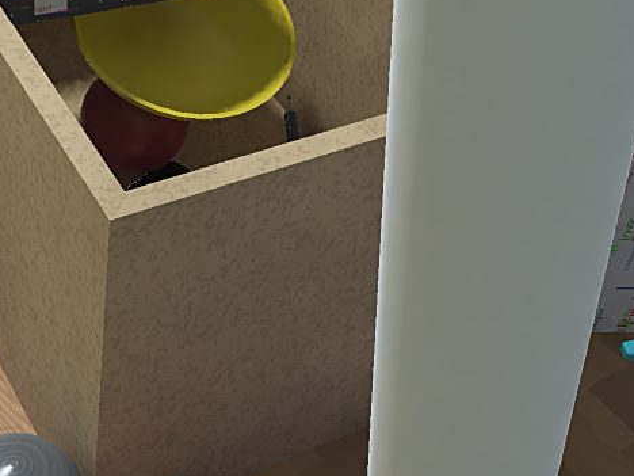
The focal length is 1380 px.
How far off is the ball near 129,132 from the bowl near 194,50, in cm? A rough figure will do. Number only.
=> 7
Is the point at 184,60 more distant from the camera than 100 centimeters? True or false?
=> false
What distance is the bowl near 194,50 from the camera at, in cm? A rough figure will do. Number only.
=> 82
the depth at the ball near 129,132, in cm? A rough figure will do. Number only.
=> 80
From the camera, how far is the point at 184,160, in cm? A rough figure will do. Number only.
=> 86
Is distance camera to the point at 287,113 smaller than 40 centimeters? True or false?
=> false
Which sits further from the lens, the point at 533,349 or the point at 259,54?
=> point at 259,54
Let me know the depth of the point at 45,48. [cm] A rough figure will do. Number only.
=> 92
